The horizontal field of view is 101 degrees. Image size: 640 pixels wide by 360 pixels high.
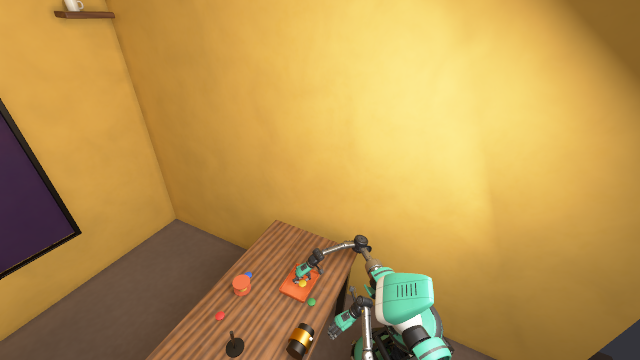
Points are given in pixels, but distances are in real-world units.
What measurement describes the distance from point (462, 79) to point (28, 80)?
2.698 m

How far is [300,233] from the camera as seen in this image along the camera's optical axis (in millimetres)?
2016

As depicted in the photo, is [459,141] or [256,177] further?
[256,177]

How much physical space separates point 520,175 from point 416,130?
0.574 meters

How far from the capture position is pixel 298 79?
1.659 m

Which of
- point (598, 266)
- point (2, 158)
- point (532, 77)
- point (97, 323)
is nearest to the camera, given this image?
point (532, 77)

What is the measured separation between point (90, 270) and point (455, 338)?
3301mm

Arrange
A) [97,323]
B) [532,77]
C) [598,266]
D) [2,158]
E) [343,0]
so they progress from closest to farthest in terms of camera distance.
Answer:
[532,77]
[343,0]
[598,266]
[2,158]
[97,323]

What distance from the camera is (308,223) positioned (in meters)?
2.260

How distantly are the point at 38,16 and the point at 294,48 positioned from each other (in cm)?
172.9

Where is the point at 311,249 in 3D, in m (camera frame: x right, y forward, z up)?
(-0.061, 1.889, -0.495)

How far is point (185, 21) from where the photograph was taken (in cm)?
181.2

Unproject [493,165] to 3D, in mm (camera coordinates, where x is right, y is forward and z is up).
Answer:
(926, 1415, 77)

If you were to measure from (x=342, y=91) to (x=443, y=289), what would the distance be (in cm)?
160.3

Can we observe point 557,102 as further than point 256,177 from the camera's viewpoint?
No

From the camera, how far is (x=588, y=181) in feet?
4.161

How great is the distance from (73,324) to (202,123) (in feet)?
6.337

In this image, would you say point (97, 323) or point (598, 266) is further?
point (97, 323)

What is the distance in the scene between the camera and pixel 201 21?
5.767 ft

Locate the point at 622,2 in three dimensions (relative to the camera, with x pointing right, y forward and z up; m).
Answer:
(1.101, 0.965, 0.646)

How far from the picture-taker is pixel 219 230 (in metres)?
2.940

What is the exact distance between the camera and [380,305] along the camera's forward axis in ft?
3.956

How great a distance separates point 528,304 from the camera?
5.665 feet
